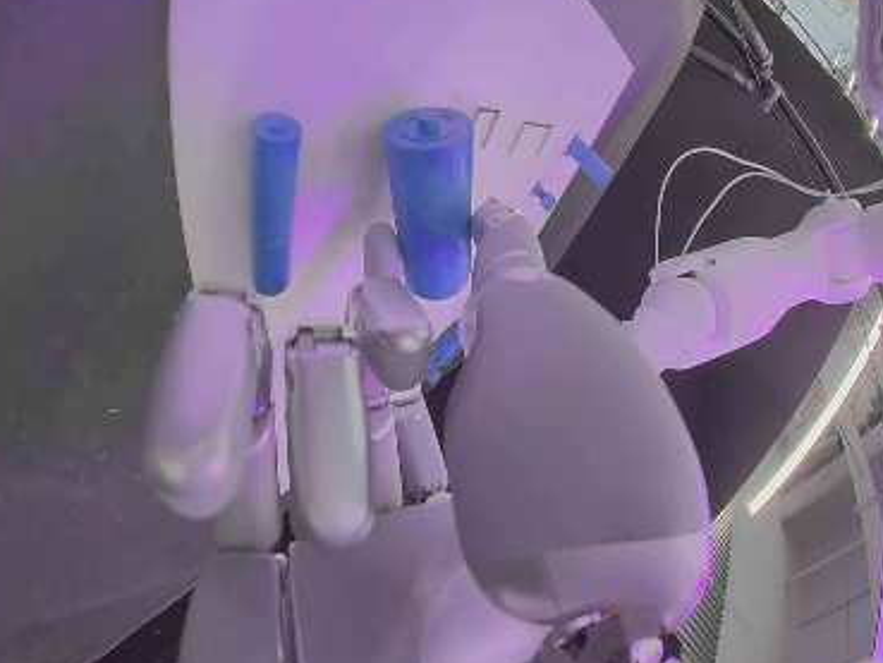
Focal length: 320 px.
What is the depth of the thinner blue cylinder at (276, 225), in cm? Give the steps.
Actual size ≈ 4.9 cm
Opposite edges: (276, 113), (276, 295)
Size in pixels = 295 - 113 = 182 px
Depth = focal length * actual size / size in pixels = 320 * 4.9 / 182 = 8.6 cm
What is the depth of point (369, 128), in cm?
11.1
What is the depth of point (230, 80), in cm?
6.4
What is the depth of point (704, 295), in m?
0.315
